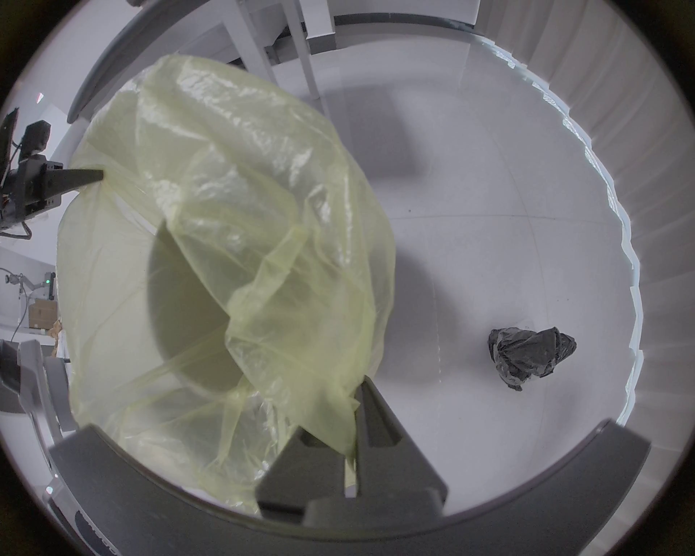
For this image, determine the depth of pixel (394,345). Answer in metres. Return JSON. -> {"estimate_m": 0.326}
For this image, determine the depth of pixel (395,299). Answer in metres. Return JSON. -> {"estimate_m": 0.339}
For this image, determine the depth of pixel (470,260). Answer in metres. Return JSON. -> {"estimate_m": 0.333}
